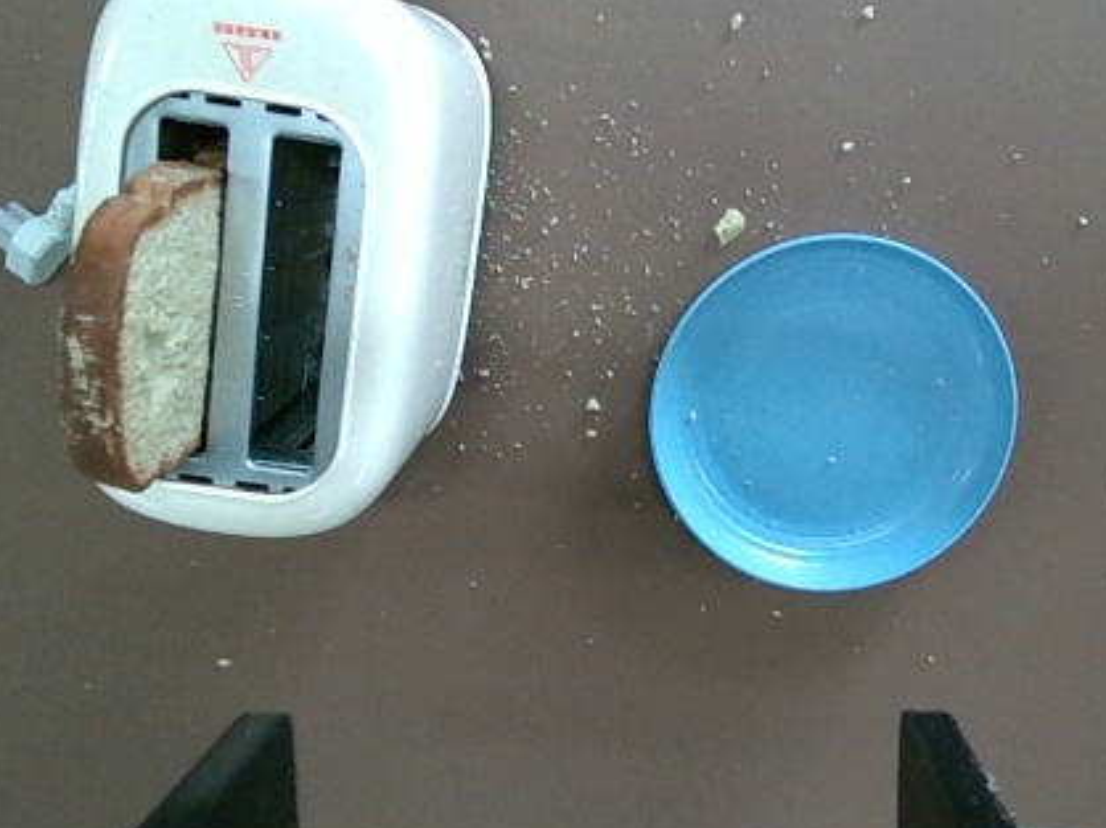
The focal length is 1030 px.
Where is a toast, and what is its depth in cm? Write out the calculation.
Position in the image: (146, 255)
Opposite edges: (121, 486), (152, 165)
Size in the image = √((152 - 121)² + (486 - 165)²) = 322 px
Actual size ≈ 10.8 cm
Distance from the camera = focal length × actual size / size in the image = 1030 × 10.8 / 322 = 34.5 cm
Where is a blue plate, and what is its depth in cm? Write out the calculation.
Position in the image: (834, 376)
Opposite edges: (652, 411), (1017, 411)
Size in the image = 1017 - 652 = 365 px
Actual size ≈ 19.7 cm
Distance from the camera = focal length × actual size / size in the image = 1030 × 19.7 / 365 = 55.6 cm
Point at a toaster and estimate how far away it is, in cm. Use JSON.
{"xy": [342, 96], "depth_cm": 36.9}
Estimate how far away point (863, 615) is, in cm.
59.8
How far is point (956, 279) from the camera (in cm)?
53.3
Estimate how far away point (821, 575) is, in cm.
56.7
